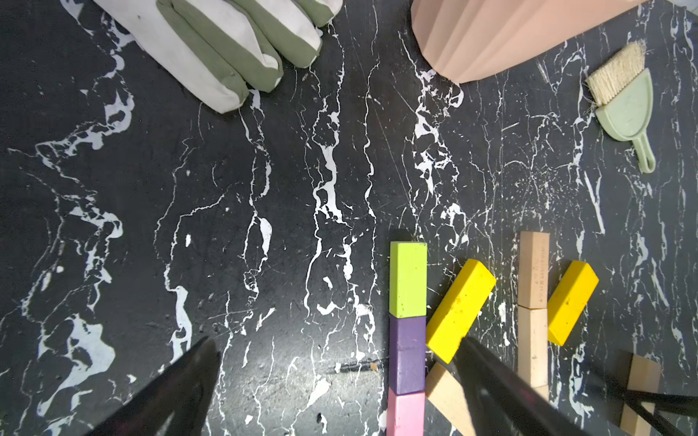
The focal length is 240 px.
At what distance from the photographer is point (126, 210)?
168 mm

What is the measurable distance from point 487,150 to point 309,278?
22.4 centimetres

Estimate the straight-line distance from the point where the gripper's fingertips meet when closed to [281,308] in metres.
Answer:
0.114

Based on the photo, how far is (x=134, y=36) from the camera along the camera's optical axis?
0.549 ft

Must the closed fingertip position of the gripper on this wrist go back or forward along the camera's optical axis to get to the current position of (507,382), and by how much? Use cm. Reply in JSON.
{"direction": "back", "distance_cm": 2.3}

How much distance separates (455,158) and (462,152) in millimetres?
10

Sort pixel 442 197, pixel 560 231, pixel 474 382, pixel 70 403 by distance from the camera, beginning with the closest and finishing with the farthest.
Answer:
pixel 474 382 → pixel 70 403 → pixel 442 197 → pixel 560 231

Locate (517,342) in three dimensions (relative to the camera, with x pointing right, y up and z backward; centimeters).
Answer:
(19.3, -13.4, -26.8)

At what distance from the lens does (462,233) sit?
0.250 meters

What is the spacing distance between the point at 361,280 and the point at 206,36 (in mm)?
215

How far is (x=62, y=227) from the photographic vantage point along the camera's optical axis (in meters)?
0.158

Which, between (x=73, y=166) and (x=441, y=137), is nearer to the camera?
(x=73, y=166)

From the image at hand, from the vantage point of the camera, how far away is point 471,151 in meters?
0.255

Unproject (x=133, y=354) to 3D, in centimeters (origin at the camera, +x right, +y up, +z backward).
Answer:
(-14.2, -9.1, -16.7)

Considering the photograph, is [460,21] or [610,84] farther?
[610,84]

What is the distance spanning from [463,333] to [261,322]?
182 mm

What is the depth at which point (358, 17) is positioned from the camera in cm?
22.3

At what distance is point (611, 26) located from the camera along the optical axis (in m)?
0.329

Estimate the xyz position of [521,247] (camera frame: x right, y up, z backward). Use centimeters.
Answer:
(19.9, -3.5, -27.0)

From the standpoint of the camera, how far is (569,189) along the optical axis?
0.975ft

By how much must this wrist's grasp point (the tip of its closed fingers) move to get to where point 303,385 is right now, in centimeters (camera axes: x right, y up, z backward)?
(-3.2, -8.1, -10.4)

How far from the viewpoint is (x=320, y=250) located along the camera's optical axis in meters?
0.206

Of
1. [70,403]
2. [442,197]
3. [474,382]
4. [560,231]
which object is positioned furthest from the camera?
[560,231]

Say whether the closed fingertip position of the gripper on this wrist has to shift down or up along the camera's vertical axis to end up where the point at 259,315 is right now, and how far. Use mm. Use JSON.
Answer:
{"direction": "down", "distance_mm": 24}

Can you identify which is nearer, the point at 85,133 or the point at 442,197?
the point at 85,133

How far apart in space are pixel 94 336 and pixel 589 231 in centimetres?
50.0
